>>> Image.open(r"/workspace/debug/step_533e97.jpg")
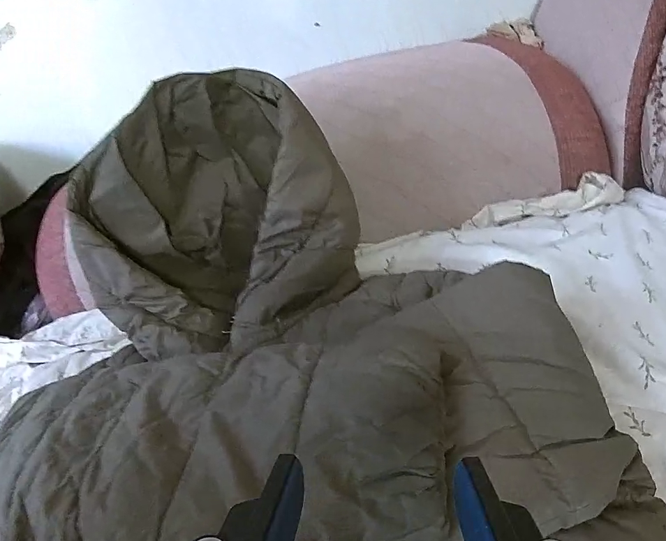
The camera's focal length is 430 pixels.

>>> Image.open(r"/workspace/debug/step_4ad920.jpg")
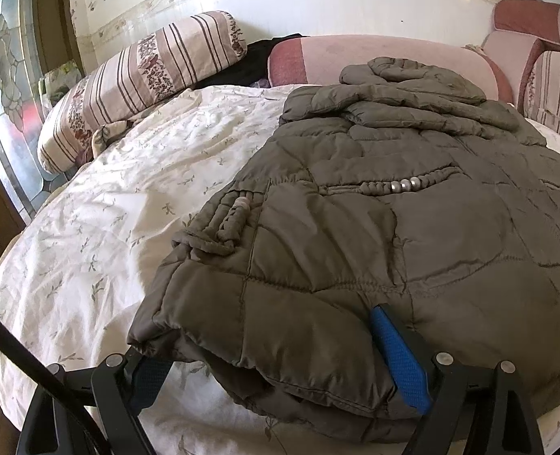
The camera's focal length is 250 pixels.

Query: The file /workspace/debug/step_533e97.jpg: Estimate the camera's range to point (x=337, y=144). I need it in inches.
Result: Close to 18.8 inches.
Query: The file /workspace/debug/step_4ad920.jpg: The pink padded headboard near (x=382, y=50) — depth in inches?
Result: Somewhere near 20.6 inches.
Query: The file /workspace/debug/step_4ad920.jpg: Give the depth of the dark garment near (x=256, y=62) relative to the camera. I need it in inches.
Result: Depth: 25.6 inches.
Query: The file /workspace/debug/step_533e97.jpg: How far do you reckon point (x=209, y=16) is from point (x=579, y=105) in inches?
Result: I'd say 23.2 inches.
